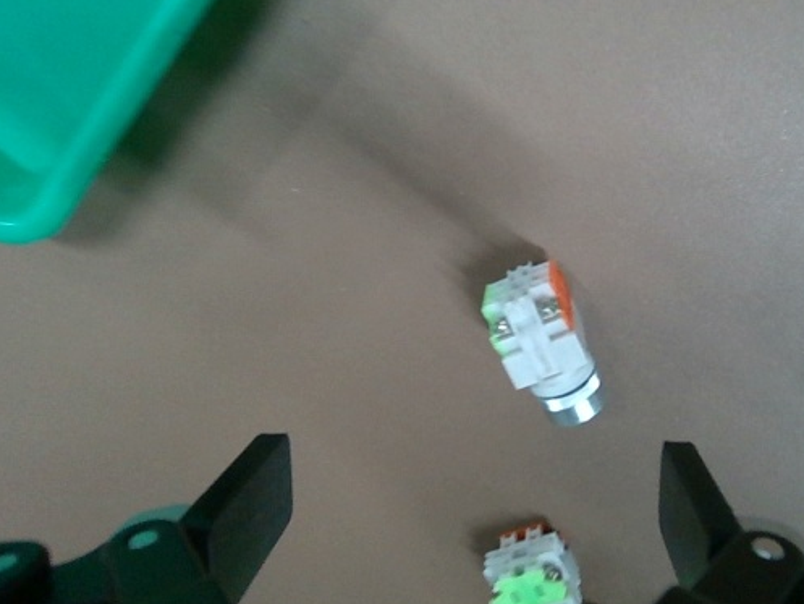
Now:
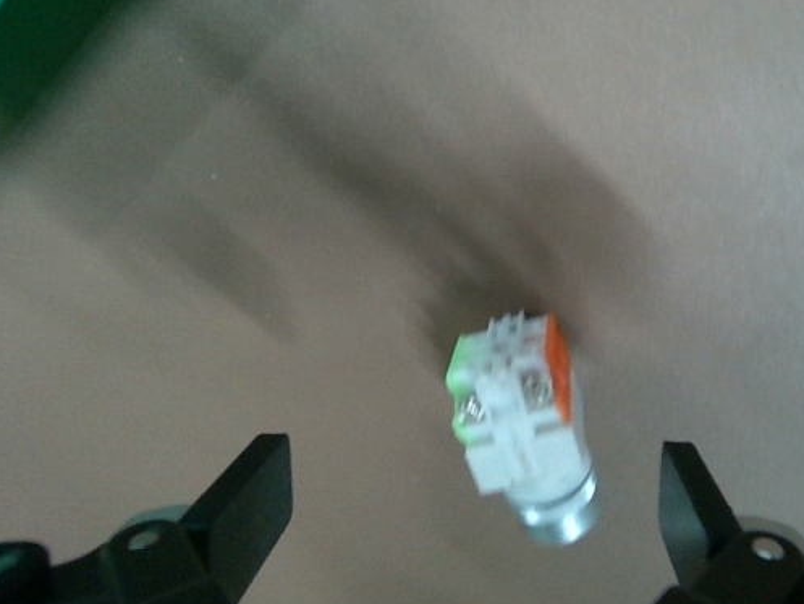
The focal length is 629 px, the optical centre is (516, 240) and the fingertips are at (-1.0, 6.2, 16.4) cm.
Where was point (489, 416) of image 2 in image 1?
[516, 332]
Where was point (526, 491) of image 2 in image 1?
[549, 385]
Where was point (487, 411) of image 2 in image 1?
[514, 328]
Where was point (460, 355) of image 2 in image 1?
[489, 295]
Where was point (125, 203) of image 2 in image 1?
[231, 217]
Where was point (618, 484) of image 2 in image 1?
[618, 382]
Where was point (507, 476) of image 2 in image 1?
[533, 375]
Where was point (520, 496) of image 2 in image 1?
[544, 389]
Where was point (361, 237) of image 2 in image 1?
[409, 222]
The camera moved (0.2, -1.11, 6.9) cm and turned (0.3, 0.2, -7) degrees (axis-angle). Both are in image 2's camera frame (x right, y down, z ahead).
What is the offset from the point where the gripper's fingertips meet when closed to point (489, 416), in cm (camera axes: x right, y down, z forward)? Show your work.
Same point in image 1: (516, 332)
Lens distortion: small
With the camera's turn undone = (516, 332) rotated by (-0.3, -0.2, 7) degrees = (502, 335)
Parallax in y = 335 - 416 = -81 px
Pixels from centre = 335 - 240 = 95 px
Depth = (focal length · move down - pixels from centre · move ahead) / parallax = (629 · (-1.11) - 95 · 6.9) / (-81) = (-698.19 - 655.5) / (-81) = -1353.69 / (-81) = 16.7 cm
Right of the camera = (x - centre x) · depth / focal length = (489 - 516) · 16.7 / 629 = -0.7 cm
Down from the camera = (y - centre y) · depth / focal length = (416 - 240) · 16.7 / 629 = 4.7 cm
Offset = (right, down, depth) - fingertips = (-0.7, 4.7, 16.7) - (-1.0, 6.2, 16.4) = (0.3, -1.5, 0.3) cm
Is that point where the fingertips would close? maybe
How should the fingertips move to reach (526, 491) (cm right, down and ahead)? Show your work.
Same point in image 1: (549, 385)
Lens distortion: small
With the camera's turn undone = (549, 385) rotated by (-0.3, -0.2, 7) degrees = (529, 391)
Parallax in y = 391 - 491 = -100 px
Pixels from centre = 391 - 240 = 151 px
Depth = (focal length · move down - pixels from centre · move ahead) / parallax = (629 · (-1.11) - 151 · 6.9) / (-100) = (-698.19 - 1041.9) / (-100) = -1740.09 / (-100) = 17.4 cm
Right of the camera = (x - centre x) · depth / focal length = (526 - 516) · 17.4 / 629 = 0.3 cm
Down from the camera = (y - centre y) · depth / focal length = (491 - 240) · 17.4 / 629 = 6.9 cm
Offset = (right, down, depth) - fingertips = (0.3, 6.9, 17.4) - (-1.0, 6.2, 16.4) = (1.3, 0.7, 1.0) cm
Is that point where the fingertips would close? maybe
